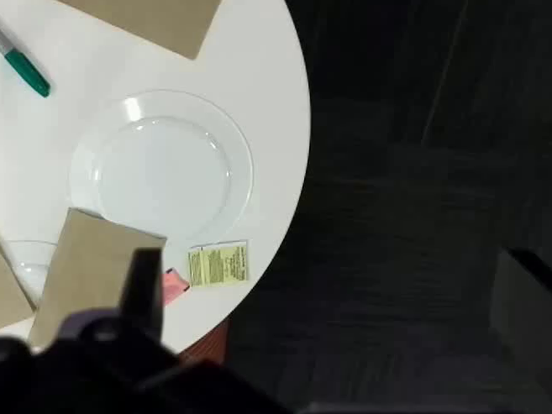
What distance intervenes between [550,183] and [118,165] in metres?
1.43

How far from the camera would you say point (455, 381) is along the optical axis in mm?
1976

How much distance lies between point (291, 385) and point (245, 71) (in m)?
1.41

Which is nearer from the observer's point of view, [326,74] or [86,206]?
[86,206]

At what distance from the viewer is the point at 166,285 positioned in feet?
2.23

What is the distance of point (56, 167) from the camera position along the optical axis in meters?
0.59

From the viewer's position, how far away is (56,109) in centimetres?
56.7

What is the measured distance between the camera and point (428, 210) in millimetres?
1681

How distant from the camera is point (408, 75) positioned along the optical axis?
1.50 meters

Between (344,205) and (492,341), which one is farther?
(492,341)

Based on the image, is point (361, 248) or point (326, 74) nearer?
point (326, 74)

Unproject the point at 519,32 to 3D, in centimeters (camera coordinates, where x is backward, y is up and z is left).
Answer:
(-152.3, 41.4, -57.0)

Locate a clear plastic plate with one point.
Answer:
(164, 175)

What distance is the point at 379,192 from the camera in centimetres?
162.5

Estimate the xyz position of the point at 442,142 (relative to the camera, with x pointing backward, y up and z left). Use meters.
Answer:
(-1.603, 0.163, -0.413)

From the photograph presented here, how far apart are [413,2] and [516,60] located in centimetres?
31.2

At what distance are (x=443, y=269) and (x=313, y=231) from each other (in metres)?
0.41

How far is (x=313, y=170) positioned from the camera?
155.6 centimetres
